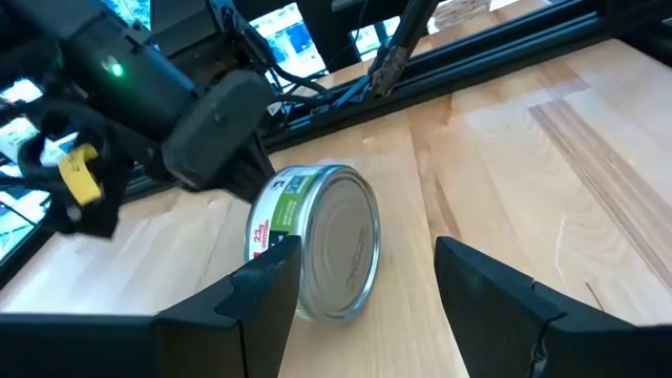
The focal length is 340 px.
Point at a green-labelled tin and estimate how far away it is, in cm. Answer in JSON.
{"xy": [319, 252], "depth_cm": 15.8}
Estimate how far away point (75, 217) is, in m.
0.165
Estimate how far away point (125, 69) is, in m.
0.171
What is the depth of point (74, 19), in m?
0.159
